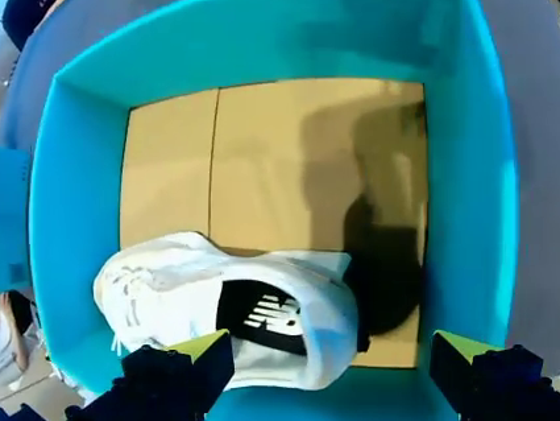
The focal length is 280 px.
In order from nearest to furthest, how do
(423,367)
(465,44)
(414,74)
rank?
(465,44) → (423,367) → (414,74)

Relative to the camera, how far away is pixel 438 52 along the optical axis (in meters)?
0.17

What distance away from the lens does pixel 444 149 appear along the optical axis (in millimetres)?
174

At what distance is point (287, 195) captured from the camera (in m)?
0.26

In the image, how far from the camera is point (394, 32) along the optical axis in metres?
0.16

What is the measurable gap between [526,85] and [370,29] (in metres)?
0.20

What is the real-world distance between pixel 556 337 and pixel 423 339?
18.2 centimetres

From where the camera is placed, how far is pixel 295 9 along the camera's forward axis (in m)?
0.16

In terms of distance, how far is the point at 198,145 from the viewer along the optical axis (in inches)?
11.40

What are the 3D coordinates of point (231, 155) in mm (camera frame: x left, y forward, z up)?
(50, 277, 56)

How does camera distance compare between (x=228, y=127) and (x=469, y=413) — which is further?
(x=228, y=127)

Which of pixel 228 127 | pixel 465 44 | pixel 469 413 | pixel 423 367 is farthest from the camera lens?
pixel 228 127

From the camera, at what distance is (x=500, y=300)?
0.09 m

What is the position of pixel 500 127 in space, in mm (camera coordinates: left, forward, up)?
(-96, 92, 40)

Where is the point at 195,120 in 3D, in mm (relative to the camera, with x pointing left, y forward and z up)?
(97, 293, 100)

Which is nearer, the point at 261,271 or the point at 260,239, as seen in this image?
the point at 261,271

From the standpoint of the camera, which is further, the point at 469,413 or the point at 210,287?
the point at 210,287

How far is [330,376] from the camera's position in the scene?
5.10 inches

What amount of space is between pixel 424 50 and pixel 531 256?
0.22 metres

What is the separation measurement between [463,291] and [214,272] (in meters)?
0.15

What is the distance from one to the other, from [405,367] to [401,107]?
250 mm

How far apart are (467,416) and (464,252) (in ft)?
0.34

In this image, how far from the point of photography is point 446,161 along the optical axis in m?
0.17
